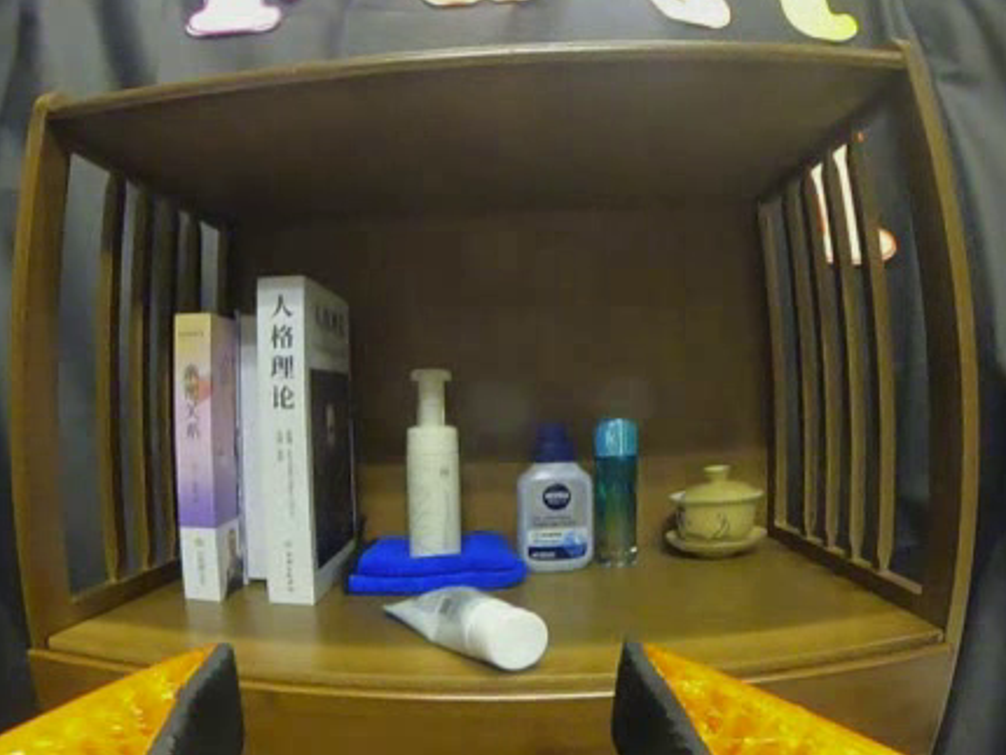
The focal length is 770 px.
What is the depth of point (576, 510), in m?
0.602
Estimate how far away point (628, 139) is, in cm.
54.0
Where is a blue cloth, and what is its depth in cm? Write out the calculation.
Pixel: (387, 573)
Edges: (355, 569), (520, 557)
Span in the image = √((520 - 355)² + (569 - 557)²) = 165 px
Physical span ≈ 12.6 cm
Distance = focal length · physical span / span in the image = 770 · 12.6 / 165 = 58.8 cm
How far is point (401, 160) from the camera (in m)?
0.579
